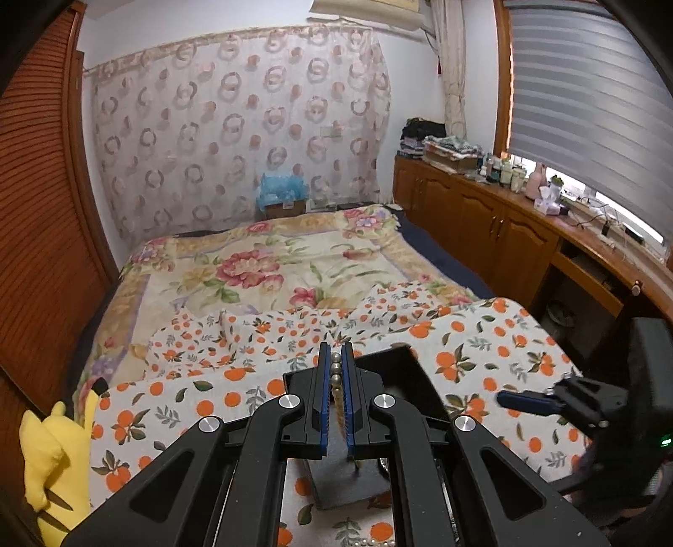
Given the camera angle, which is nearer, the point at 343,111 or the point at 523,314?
the point at 523,314

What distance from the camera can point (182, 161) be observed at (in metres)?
1.45

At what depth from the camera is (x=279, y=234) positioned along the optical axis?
1.21 meters

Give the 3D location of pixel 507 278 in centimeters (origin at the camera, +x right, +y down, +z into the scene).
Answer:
(97.8, -4.2, 124.2)

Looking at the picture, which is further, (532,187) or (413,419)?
(532,187)

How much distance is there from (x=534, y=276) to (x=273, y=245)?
1326 millimetres

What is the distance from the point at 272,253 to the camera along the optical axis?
3.545 feet

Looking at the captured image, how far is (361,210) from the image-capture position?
4.610ft

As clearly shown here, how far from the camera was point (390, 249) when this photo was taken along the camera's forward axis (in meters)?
1.12

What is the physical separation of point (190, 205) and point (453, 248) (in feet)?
6.34

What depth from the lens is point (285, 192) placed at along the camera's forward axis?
71.46 inches

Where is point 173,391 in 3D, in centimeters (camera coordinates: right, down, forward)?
(-19.7, 12.8, 24.8)

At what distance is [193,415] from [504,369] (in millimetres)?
390

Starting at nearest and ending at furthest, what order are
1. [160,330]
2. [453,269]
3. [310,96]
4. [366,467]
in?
[366,467] → [160,330] → [453,269] → [310,96]

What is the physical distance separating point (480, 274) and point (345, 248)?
3.083 feet

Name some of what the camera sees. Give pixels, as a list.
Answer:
- yellow plush (55, 459)

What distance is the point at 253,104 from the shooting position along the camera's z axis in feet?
4.65

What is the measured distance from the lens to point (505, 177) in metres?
1.35
